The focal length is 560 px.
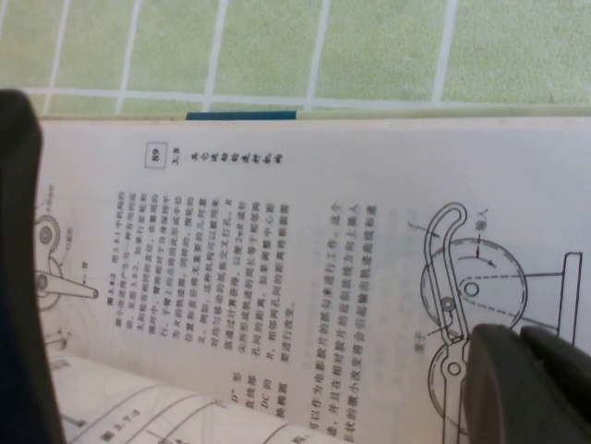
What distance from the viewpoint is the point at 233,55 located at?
0.730 ft

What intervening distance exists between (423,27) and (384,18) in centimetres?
1.5

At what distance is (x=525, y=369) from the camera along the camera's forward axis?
0.091 m

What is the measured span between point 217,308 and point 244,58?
0.099m

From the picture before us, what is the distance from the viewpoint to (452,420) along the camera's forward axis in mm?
144

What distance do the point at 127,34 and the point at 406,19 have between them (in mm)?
132

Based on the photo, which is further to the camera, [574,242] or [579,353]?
[574,242]

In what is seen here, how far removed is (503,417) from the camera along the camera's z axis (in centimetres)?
7.8

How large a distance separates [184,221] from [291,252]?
43 millimetres

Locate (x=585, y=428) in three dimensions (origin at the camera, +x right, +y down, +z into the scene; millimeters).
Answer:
(39, 27, 75)

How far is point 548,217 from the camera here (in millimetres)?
141

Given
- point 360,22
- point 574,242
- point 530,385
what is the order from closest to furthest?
point 530,385
point 574,242
point 360,22

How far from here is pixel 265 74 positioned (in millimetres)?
213

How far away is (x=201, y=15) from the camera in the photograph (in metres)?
0.232

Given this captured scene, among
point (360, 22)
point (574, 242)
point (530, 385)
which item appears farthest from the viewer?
point (360, 22)

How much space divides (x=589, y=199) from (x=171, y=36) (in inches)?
7.03

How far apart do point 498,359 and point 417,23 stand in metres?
0.127

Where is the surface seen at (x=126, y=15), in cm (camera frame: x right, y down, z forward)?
(-7.6, -9.7, 25.5)

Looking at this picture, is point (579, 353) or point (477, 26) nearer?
point (579, 353)

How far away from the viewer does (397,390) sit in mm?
152

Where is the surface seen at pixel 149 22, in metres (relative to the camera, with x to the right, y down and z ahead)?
(-0.063, -0.091, 0.248)

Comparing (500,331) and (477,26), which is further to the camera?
(477,26)

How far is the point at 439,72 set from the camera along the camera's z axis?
0.178m
